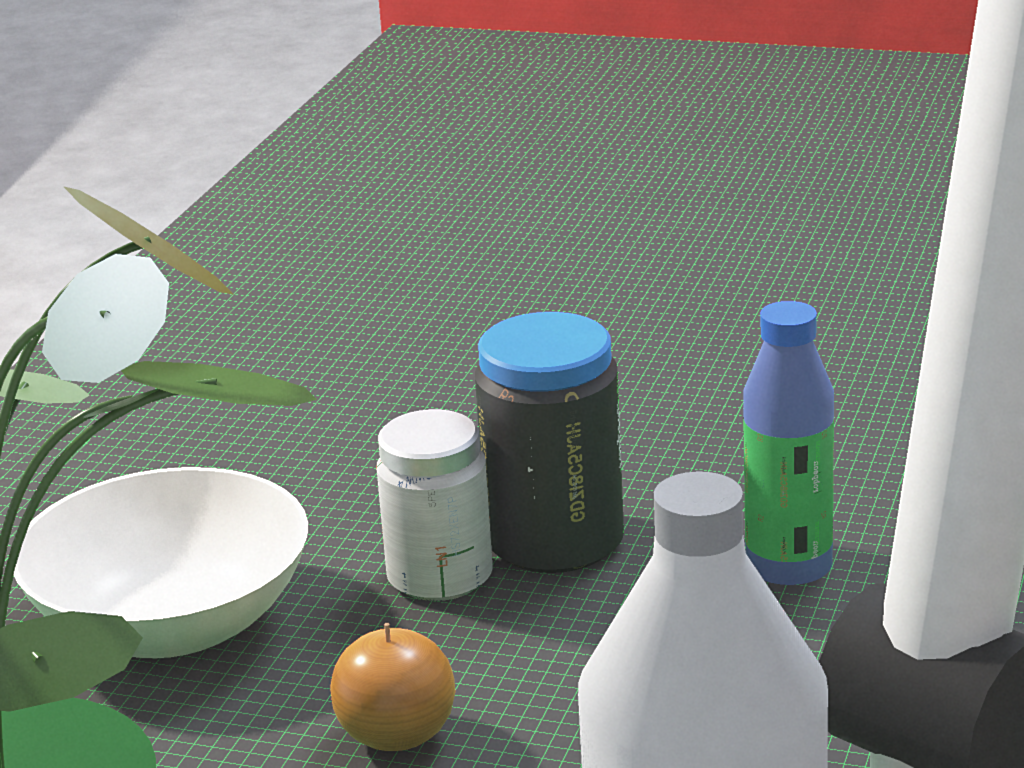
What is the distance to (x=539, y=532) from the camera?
132.1cm

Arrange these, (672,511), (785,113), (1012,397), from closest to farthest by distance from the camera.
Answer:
1. (672,511)
2. (1012,397)
3. (785,113)

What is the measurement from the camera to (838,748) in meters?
1.175

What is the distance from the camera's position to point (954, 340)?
96.0cm

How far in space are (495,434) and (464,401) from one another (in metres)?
0.231

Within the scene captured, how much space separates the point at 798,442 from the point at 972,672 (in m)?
0.305

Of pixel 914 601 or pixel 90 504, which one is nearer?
pixel 914 601

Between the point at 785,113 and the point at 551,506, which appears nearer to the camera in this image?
the point at 551,506

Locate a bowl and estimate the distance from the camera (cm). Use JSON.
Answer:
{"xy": [166, 554], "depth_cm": 135.8}

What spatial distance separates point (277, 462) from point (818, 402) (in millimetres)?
379

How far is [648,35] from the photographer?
2.165 metres

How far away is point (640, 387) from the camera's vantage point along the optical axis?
5.050ft

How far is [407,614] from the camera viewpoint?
1.309m

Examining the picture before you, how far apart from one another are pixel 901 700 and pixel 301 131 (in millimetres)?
1117

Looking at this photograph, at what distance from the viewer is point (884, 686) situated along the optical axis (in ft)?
3.287

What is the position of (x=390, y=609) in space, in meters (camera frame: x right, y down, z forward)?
(-0.068, 0.127, 1.314)

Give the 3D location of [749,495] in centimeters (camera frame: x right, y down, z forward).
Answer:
(13.3, 6.2, 130.5)

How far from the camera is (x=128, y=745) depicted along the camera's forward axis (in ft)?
3.298
